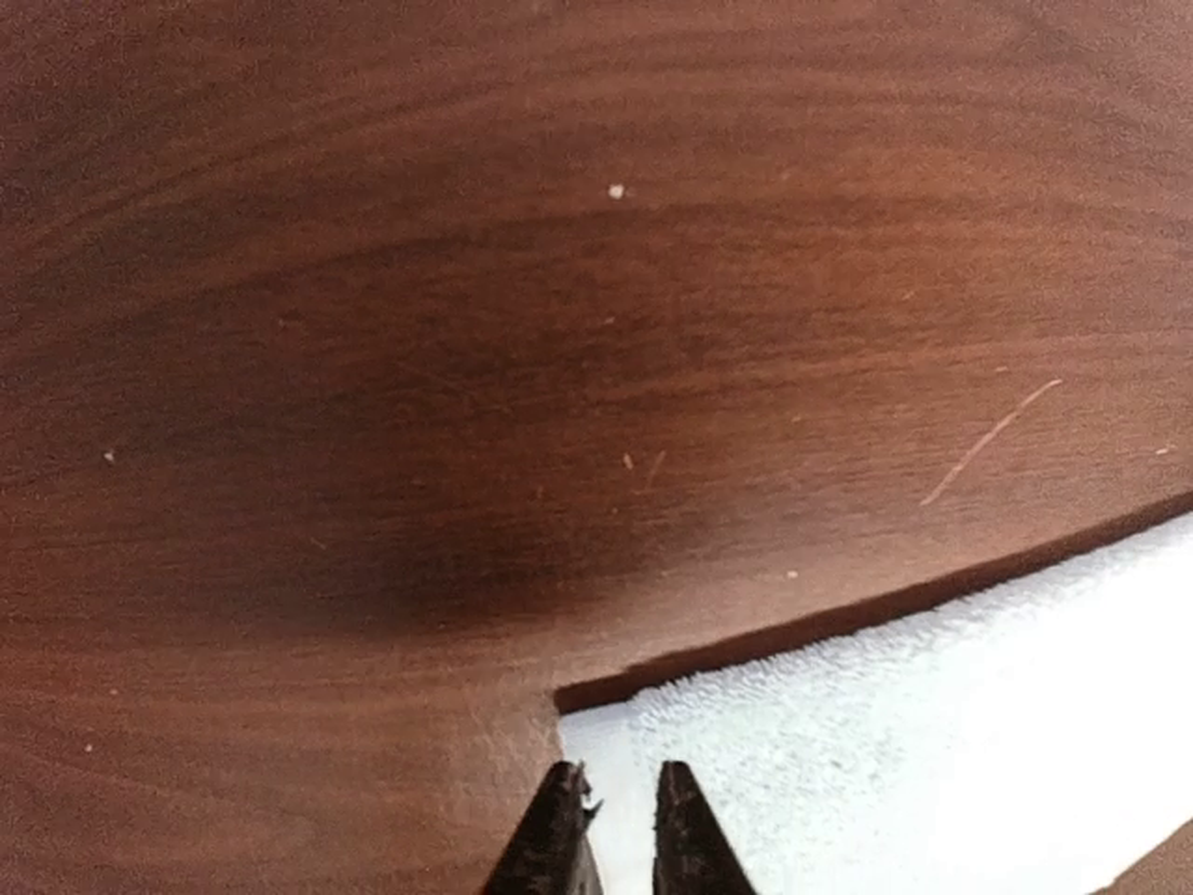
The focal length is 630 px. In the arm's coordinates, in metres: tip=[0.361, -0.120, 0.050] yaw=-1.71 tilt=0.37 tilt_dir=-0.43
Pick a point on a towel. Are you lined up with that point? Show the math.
Towel: at (992, 741)
Where the gripper would land: (598, 693)
Offset right in the image ≈ 0.112 m
Offset up in the image ≈ -0.028 m
Image right, in the arm's axes = (cos(yaw), sin(yaw)) = (cos(-1.71), sin(-1.71)) = (-0.139, -0.990)
Image up, in the arm's axes = (-sin(yaw), cos(yaw)) = (0.990, -0.139)
Move = offset right × image right + offset up × image up = 0.112 × (-0.139, -0.990) + (-0.028) × (0.990, -0.139) = (-0.043, -0.107) m
New position = tip + move = (0.361, -0.120) + (-0.043, -0.107) = (0.318, -0.227) m
Length of the move = √((-0.043)² + (-0.107)²) = 0.115 m
Lined up (within 0.02 m)? 0.115 ≥ 0.02, so no
